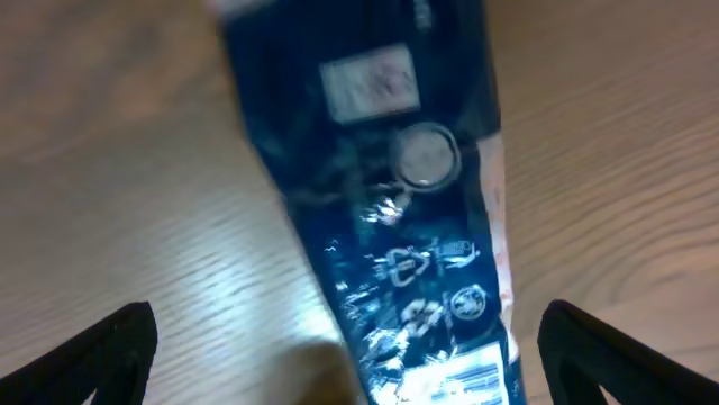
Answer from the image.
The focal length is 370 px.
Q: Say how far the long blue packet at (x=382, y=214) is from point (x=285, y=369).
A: I get 14.1 centimetres.
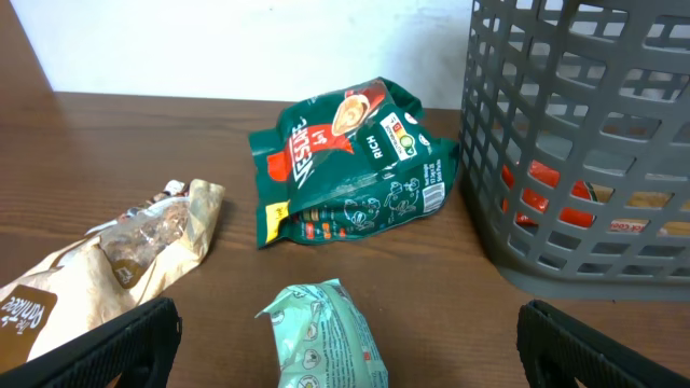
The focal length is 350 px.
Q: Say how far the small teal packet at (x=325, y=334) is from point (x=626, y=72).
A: I get 21.0 centimetres.
